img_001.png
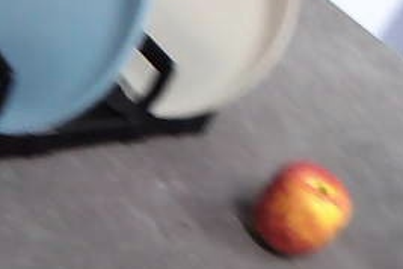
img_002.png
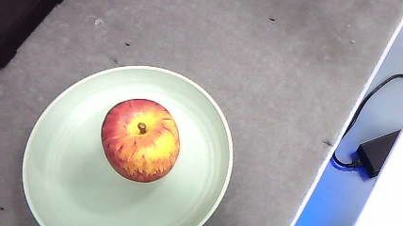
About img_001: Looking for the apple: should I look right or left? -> right
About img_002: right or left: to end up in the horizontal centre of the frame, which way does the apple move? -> right
